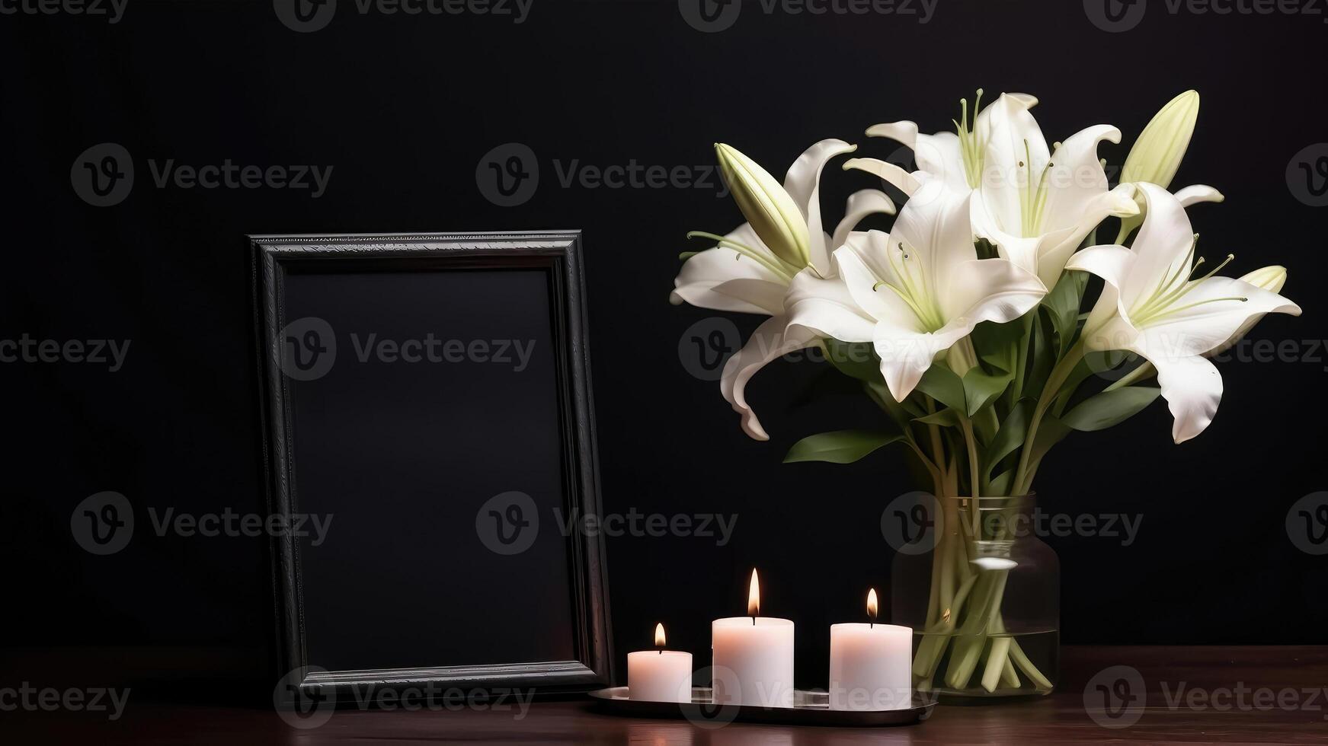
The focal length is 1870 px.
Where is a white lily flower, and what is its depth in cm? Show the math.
Position in the image: (768, 269)
Edges: (720, 389), (827, 139)
Apparent span = √((827 − 720)² + (389 − 139)²) = 272 px
Physical span ≈ 17.4 cm
Distance = focal length × physical span ÷ apparent span = 1870 × 17.4 ÷ 272 = 119.6 cm
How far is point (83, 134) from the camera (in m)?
1.365
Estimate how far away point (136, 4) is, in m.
1.366
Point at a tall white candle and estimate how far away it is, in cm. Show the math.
Position in the image: (753, 658)
Edges: (752, 571), (759, 705)
Apparent span = √((759 − 752)² + (705 − 571)²) = 134 px
Physical span ≈ 8.2 cm
Distance = focal length × physical span ÷ apparent span = 1870 × 8.2 ÷ 134 = 114.4 cm
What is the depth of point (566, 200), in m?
1.379
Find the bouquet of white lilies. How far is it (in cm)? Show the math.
Position in the image: (984, 315)
Edges: (671, 299), (1281, 283)
Apparent span = √((1281 − 671)² + (299 − 283)²) = 610 px
Physical span ≈ 37.9 cm
Distance = focal length × physical span ÷ apparent span = 1870 × 37.9 ÷ 610 = 116.2 cm
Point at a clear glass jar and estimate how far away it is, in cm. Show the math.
Position in the image: (981, 601)
Edges: (974, 498), (990, 699)
Apparent span = √((990 − 974)² + (699 − 498)²) = 202 px
Physical span ≈ 12.7 cm
Distance = focal length × physical span ÷ apparent span = 1870 × 12.7 ÷ 202 = 117.6 cm
